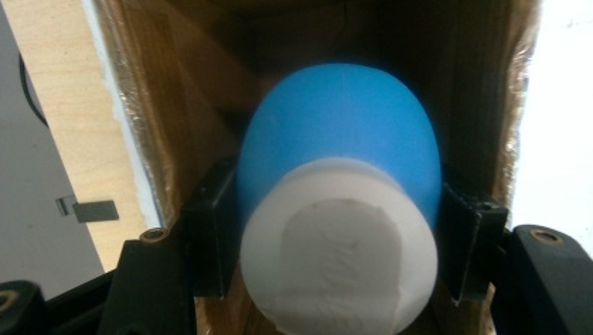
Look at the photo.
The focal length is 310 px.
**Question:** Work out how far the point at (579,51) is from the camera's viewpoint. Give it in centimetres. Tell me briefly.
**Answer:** Approximately 21.0 centimeters.

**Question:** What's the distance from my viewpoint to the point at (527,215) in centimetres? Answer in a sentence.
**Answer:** The point at (527,215) sits about 25.0 centimeters away.

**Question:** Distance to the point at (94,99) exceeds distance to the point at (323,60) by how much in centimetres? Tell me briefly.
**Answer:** Roughly 3.8 centimeters farther from the camera.

